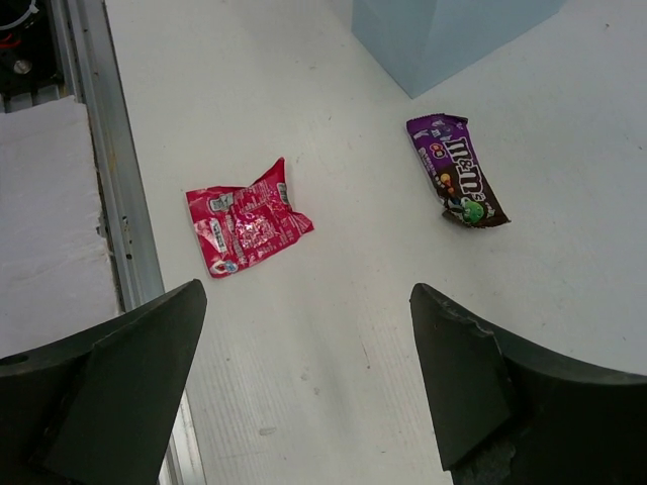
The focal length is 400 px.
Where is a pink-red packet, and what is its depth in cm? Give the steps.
Location: (244, 224)
Edge pixels: (198, 237), (289, 204)
Apparent span = sqrt((289 - 198)^2 + (237 - 204)^2) = 97 px
Real span: about 9.1 cm
Distance = focal length * real span / apparent span = 400 * 9.1 / 97 = 37.5 cm
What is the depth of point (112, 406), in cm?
8.5
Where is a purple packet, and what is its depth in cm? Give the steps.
Location: (439, 135)
Edge pixels: (431, 182), (478, 163)
Apparent span = sqrt((478 - 431)^2 + (182 - 163)^2) = 51 px
Real span: about 4.7 cm
Distance = focal length * real span / apparent span = 400 * 4.7 / 51 = 36.9 cm
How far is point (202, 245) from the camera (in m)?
0.37
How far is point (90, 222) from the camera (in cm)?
38.0
